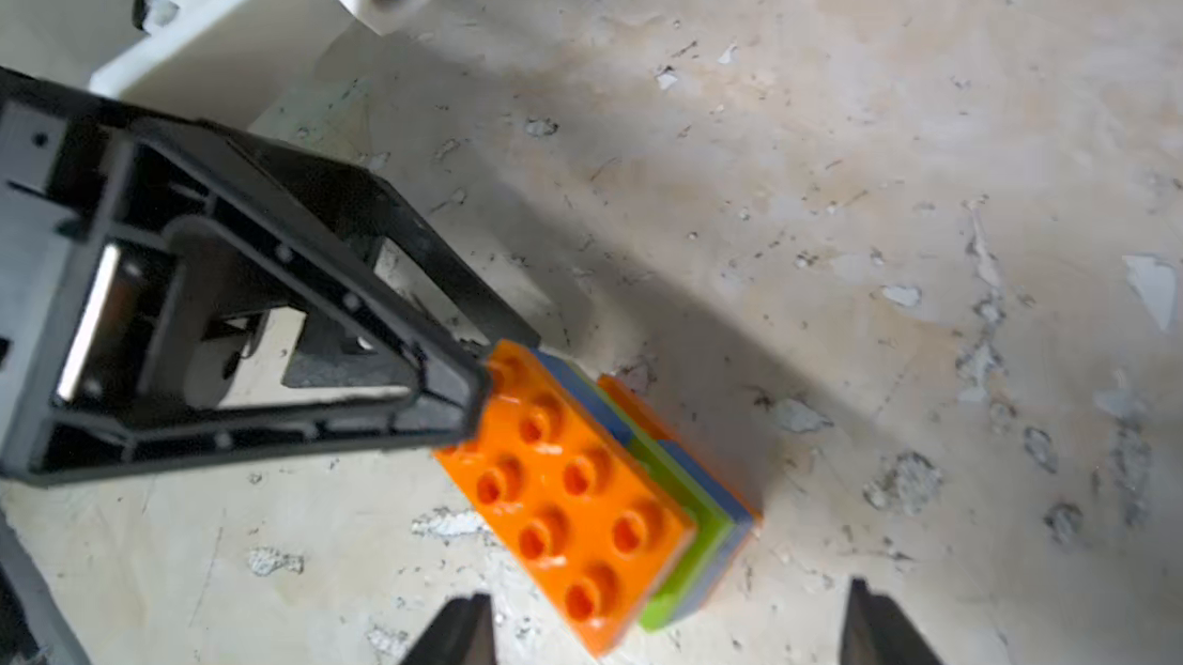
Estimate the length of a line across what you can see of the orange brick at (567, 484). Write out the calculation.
Actual size ≈ 3.1 cm
Edge pixels: (506, 543), (613, 440)
Apparent size = √((613 − 506)² + (543 − 440)²) = 149 px
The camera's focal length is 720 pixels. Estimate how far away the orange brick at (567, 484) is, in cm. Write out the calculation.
Distance from the camera = focal length × actual size / apparent size = 720 × 3.1 / 149 = 15.0 cm
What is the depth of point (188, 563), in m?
0.279
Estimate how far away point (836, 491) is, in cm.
20.1
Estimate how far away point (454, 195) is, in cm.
28.2
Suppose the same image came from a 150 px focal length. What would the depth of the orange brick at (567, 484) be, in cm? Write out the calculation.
Distance from the camera = focal length × actual size / apparent size = 150 × 3.1 / 149 = 3.1 cm
